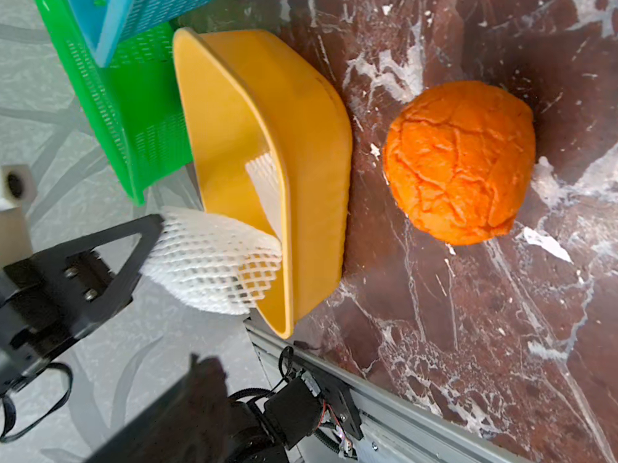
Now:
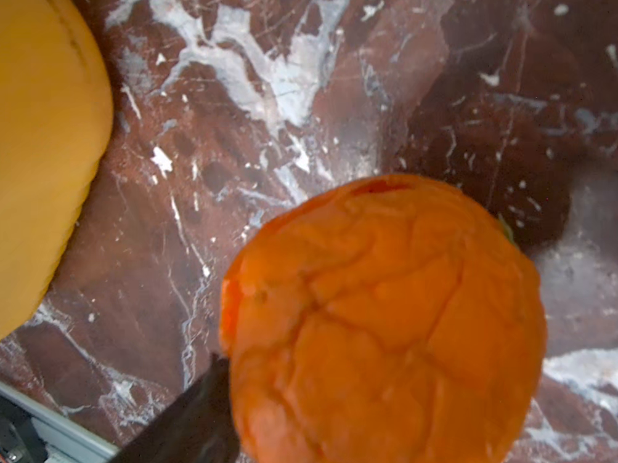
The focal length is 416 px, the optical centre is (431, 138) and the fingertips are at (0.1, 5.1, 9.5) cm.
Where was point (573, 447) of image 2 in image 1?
out of view
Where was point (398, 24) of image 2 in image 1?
[441, 20]
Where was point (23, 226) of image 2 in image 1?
[323, 195]
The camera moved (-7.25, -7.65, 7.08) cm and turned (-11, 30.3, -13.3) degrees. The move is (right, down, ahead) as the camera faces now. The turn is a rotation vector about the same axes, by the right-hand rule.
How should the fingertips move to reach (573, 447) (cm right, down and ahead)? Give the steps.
In image 1: out of view, so can't triangulate
Depth by eye: about 13.0 cm
Right of the camera: about 4.5 cm
Down from the camera: about 9.0 cm
Offset = (right, down, depth) - fingertips = (4.5, 9.0, 13.0) - (0.1, 5.1, 9.5) = (4.4, 3.9, 3.5) cm
Is that point where the fingertips would close? no
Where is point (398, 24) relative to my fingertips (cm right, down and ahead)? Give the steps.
In image 1: (441, 20)
Lens distortion: small
With the camera's turn undone = (441, 20) rotated by (11, -30.3, 13.3) degrees = (240, -118)
Shift in x = 240 - 398 = -158 px
Pixels from centre = 240 - 431 = -191 px
Depth = (focal length * move right - pixels from centre * move ahead) / shift = (416 * (-7.25) - (-191) * 7.08) / (-158) = (-3016 - (-1352.28)) / (-158) = -1663.72 / (-158) = 10.5 cm
Right of the camera: about -0.8 cm
Down from the camera: about -2.7 cm
Offset = (right, down, depth) - fingertips = (-0.8, -2.7, 10.5) - (0.1, 5.1, 9.5) = (-0.9, -7.8, 1.0) cm
Is that point where the fingertips would close? no
